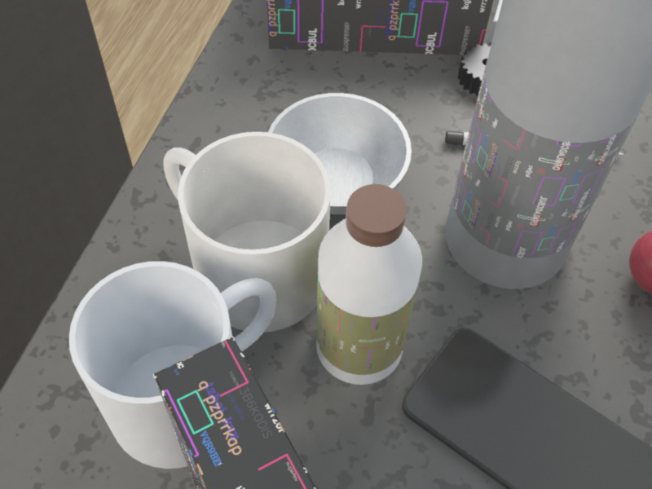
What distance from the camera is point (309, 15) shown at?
0.653 m

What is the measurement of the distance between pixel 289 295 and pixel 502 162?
15.2cm

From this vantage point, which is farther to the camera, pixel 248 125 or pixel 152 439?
pixel 248 125

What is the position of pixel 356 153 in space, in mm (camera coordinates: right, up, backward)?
(23, 69, -620)

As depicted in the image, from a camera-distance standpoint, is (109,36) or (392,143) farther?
(109,36)

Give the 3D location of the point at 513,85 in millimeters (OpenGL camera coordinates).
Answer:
(97, 82, -424)

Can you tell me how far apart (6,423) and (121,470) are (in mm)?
79

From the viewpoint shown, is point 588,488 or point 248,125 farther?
point 248,125

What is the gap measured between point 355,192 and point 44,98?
73.8 centimetres

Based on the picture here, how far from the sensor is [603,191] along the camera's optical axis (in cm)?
61.0

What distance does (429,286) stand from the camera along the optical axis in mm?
562

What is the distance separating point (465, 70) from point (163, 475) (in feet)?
1.260

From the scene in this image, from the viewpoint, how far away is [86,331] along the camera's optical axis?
444 millimetres

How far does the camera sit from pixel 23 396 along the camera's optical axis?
0.513 m

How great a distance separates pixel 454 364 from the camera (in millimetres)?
522

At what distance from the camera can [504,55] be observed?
42.1 centimetres

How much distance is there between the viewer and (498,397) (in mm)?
510
